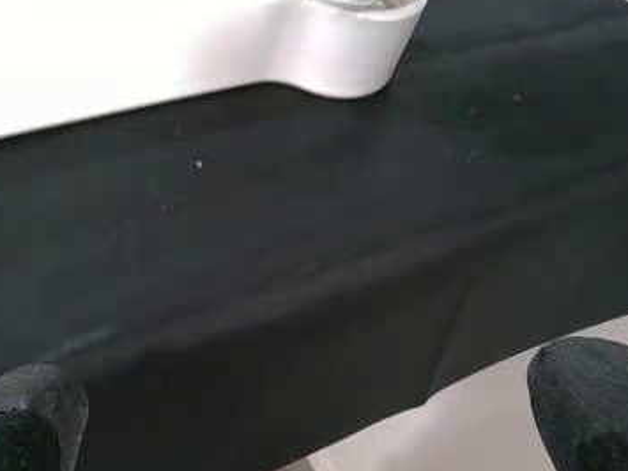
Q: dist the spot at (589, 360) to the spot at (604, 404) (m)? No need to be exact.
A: 0.01 m
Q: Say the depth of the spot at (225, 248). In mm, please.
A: 242 mm
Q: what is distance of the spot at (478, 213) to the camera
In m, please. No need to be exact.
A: 0.29 m
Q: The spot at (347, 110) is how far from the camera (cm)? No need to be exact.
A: 31 cm
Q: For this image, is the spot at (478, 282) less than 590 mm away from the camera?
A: yes
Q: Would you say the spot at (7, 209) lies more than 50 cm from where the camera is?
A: no
